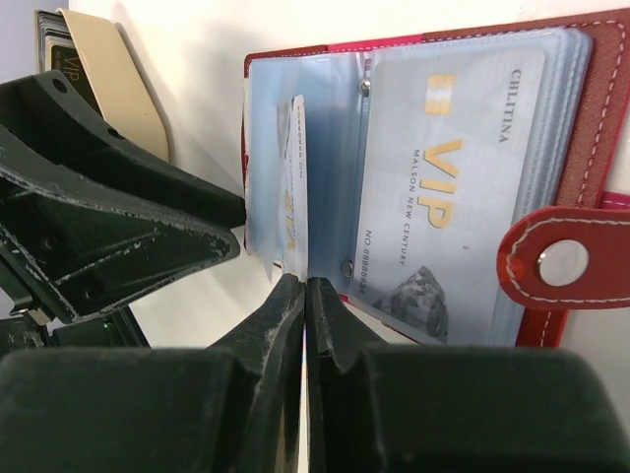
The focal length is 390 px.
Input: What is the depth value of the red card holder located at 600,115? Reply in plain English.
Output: From the viewpoint of this photo, the red card holder located at 600,115 is 9.2cm away.
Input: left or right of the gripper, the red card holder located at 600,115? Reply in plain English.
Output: The red card holder located at 600,115 is positioned to the gripper's right.
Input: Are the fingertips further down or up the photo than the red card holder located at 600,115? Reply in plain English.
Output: The fingertips are further down in the photo.
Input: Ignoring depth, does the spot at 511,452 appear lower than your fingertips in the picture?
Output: Yes.
